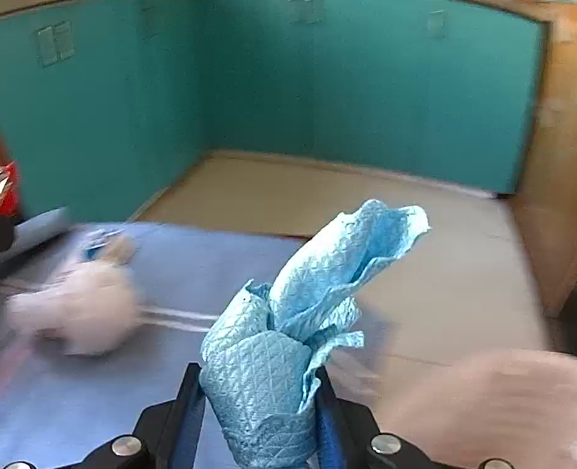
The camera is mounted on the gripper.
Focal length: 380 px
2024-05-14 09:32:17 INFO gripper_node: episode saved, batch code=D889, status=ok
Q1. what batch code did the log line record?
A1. batch code D889

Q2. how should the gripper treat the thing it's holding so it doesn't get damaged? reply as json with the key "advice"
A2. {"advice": "hold it with a light, steady squeeze and don't yank it, since it's thin and could tear"}

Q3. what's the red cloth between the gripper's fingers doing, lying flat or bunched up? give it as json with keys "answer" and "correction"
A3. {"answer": "bunched up", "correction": "it's light blue, not red"}

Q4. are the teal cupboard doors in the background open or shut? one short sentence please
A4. they look shut.

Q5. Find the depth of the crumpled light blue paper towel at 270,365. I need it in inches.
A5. 3.8

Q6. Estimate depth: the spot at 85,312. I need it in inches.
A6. 9.8

